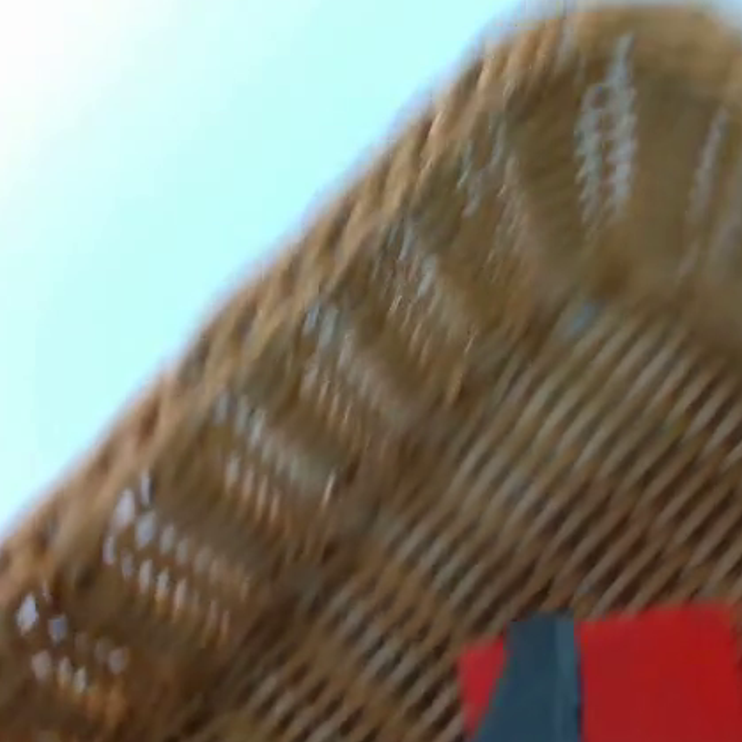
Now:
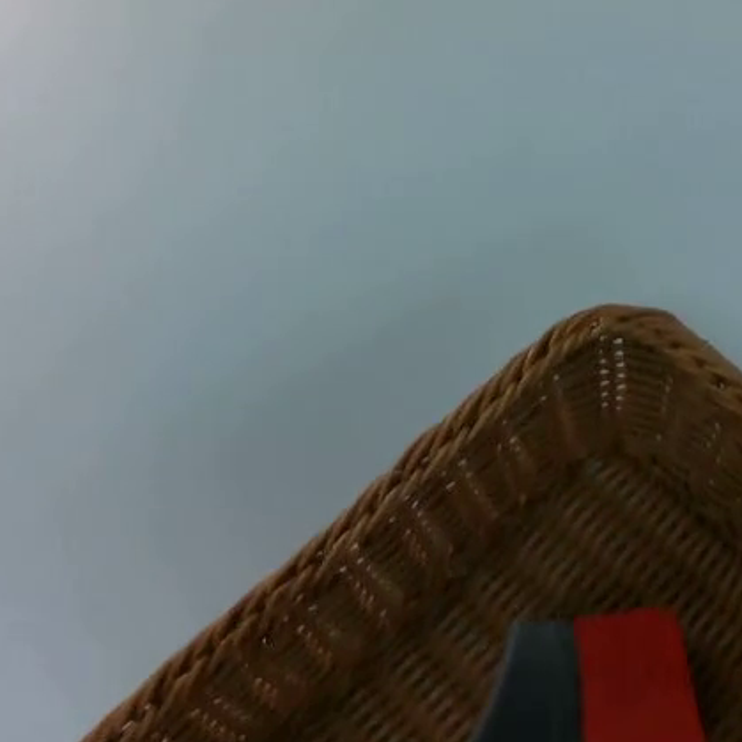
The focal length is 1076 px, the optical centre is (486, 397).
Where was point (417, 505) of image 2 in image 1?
[246, 417]
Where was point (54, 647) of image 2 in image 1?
out of view
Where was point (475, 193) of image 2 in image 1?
out of view
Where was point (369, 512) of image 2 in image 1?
[145, 443]
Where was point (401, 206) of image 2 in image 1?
out of view
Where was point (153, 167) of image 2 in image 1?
out of view
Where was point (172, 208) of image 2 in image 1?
out of view
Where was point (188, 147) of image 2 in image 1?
out of view
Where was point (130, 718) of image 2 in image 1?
out of view
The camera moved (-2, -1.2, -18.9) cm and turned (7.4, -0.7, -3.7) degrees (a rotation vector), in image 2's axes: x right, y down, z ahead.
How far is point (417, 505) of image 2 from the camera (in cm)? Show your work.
Match in image 1: (246, 417)
Lens distortion: small
Corrected for the turn = (246, 417) rotated by (-7.4, 0.7, 3.7) degrees = (252, 541)
Disparity in x = 252 - 417 = -165 px
Pixels from centre = 252 - 486 = -234 px
Depth = (focal length * move right - pixels from centre * move ahead) / disparity = (1076 * (-2) - (-234) * (-18.9)) / (-165) = (-2152 - 4422.6) / (-165) = -6574.6 / (-165) = 39.8 cm
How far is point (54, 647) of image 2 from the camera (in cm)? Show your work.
Match in image 1: out of view, so can't triangulate
Depth by eye ≈ 44.6 cm
